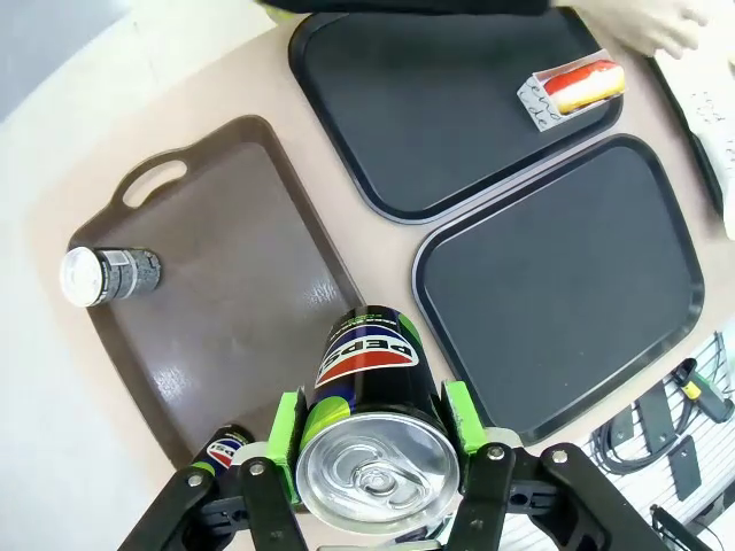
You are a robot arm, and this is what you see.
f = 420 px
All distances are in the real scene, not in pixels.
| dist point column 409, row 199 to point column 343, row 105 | 12cm. |
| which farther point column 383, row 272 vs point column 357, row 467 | Point column 383, row 272. |
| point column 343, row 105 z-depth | 41cm. |
